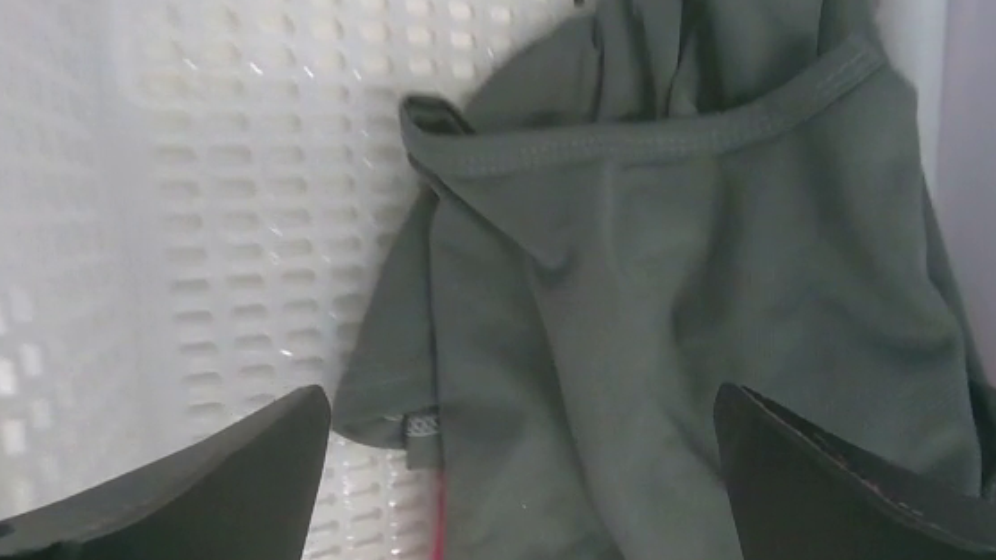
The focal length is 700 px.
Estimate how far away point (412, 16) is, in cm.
23.4
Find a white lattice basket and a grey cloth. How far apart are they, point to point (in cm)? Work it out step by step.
White lattice basket: pixel (179, 74), depth ≈ 19.9 cm
Grey cloth: pixel (671, 208), depth ≈ 21.8 cm
Gap in the image plane ≈ 14.9 cm
Depth gap = 21.8 - 19.9 = 1.9 cm
Straight-line distance = √(gap in the image plane² + depth gap²) = √(14.9² + 1.9²) = 15.0 cm
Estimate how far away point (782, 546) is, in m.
0.11
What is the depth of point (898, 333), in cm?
19.7
